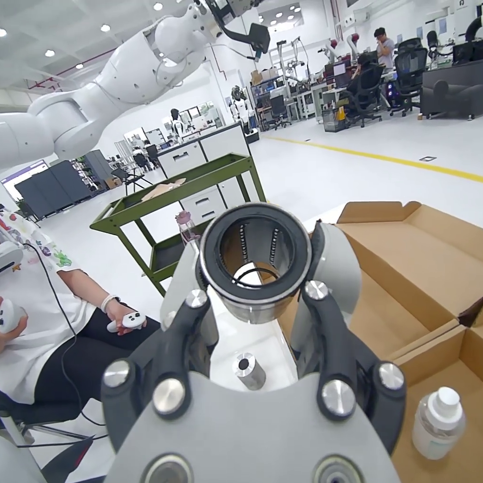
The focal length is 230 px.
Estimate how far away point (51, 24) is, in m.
3.748
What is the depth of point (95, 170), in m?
4.710
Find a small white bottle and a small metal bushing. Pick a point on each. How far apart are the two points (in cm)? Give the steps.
Small white bottle: at (439, 426), depth ≈ 17.3 cm
Small metal bushing: at (247, 369), depth ≈ 33.8 cm
Gap across the image ≈ 17.7 cm
Depth gap = 33.8 - 17.3 = 16.5 cm
Distance = √(gap across the image² + depth gap²) = √(17.7² + 16.5²) = 24.2 cm
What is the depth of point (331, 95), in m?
3.926
